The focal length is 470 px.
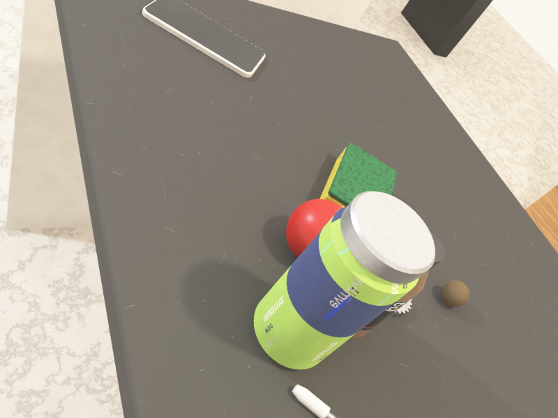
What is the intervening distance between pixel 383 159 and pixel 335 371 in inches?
12.18

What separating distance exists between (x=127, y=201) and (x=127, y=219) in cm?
1.8

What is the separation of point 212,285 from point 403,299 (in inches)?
5.69

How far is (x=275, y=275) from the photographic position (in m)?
0.398

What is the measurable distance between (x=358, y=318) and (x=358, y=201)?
2.85 inches

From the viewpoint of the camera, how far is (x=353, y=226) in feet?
0.860

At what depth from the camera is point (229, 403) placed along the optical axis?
313 mm

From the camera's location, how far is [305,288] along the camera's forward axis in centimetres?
29.6

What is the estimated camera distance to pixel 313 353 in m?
0.325

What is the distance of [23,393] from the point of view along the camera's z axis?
0.940 m

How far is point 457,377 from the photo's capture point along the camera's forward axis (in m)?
0.418

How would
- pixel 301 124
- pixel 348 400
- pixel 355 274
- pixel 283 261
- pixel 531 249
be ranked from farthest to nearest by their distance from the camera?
pixel 531 249 > pixel 301 124 > pixel 283 261 > pixel 348 400 > pixel 355 274

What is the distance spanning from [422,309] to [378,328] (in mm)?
65

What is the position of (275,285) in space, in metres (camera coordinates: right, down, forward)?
(-0.003, 0.056, 0.339)

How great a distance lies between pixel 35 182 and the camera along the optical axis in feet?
3.426

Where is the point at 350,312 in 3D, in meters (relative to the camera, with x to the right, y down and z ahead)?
(0.043, 0.062, 0.284)

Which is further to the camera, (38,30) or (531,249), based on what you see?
(38,30)

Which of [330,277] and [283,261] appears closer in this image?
[330,277]

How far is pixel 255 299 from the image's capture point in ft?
1.228

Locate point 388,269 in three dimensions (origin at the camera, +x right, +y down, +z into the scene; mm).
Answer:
(59, 33, 257)

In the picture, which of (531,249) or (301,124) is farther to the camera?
(531,249)

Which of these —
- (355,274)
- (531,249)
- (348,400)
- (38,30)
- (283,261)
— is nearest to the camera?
(355,274)

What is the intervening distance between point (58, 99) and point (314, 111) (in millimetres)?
558
